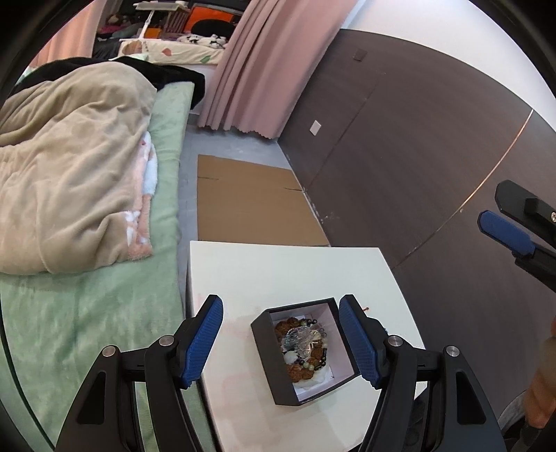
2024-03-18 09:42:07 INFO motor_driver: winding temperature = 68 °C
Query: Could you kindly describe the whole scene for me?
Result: This looks like a bedroom, with a bed on the left covered by a light green sheet and a bunched beige blanket. Beside it is a white table with an open dark box of small beaded items, and a large brown panel stands on the right. Pink curtains hang at the back, and a flat piece of brown cardboard lies beyond the table.
Query: Range to the white table at (278, 271) (mm)? Digits only.
Result: 342
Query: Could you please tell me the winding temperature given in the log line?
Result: The winding temperature is 68 °C.
Query: How far away from the viewer does the black box at (275, 378) sit (mm)? Digits only.
Result: 210
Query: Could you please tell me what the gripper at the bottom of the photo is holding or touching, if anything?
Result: The gripper isn't holding anything; its fingers are open.
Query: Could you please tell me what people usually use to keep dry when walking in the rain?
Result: An umbrella or a raincoat
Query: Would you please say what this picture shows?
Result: It shows a gripper with blue-tipped fingers above a white table, where an open dark box holds a small pile of beads and other little items, with a bed alongside.
Query: Estimate depth: the jewelry at (305, 342). Report lengths in mm. Digits only.
Result: 260
Query: Distance, the white table at (278, 271) to the jewelry at (305, 342) (mm)? Digits only.
Result: 125
